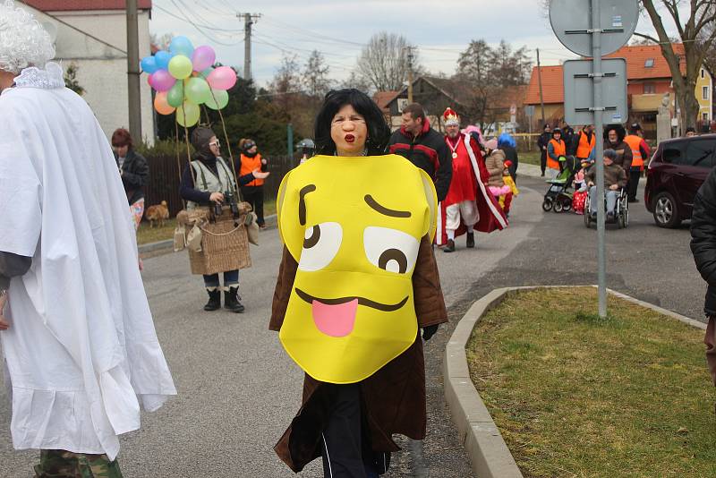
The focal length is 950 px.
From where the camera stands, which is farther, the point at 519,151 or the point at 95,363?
the point at 519,151

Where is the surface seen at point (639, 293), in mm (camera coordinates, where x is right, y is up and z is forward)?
(3029, -583, 10234)

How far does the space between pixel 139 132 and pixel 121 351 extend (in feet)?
59.5

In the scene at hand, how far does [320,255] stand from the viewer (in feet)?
12.5

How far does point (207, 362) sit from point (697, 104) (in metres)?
38.3

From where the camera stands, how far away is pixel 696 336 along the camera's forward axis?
738 centimetres

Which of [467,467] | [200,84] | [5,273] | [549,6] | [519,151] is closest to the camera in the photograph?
[5,273]

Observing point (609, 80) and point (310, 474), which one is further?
point (609, 80)

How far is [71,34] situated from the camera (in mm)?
34688

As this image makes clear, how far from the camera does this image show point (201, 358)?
7.64 m

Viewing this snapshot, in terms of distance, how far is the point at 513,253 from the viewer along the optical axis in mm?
13961

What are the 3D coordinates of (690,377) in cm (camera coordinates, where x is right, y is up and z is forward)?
(211, -88, 604)

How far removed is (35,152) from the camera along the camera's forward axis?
351cm

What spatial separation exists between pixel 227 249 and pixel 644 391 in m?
4.90

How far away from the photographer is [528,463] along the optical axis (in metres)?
4.50

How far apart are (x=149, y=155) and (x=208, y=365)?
651 inches

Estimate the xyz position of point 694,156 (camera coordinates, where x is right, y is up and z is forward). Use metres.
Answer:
(6.00, 1.48, 16.98)

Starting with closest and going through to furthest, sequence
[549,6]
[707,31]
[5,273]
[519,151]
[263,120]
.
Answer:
[5,273], [549,6], [263,120], [707,31], [519,151]

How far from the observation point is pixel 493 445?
15.4 feet

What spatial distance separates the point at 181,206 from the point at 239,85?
783 inches

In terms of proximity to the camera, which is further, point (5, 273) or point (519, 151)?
point (519, 151)

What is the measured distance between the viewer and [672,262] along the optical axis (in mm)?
12703

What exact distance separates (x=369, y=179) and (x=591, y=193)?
14177 mm
